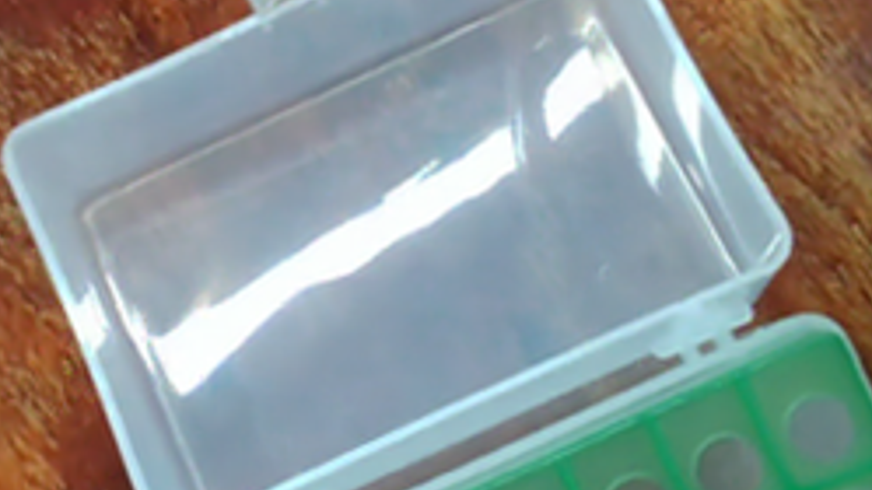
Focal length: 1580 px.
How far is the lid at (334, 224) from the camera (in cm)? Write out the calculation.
True size ≈ 16.0 cm
Endpoints: (81, 344), (686, 59)
Size in the image = √((686 - 81)² + (344 - 59)²) = 669 px
Depth = focal length × true size / size in the image = 1580 × 16.0 / 669 = 37.8 cm
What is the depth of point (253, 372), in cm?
39.9
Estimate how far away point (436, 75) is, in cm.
39.9
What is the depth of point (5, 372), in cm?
40.9
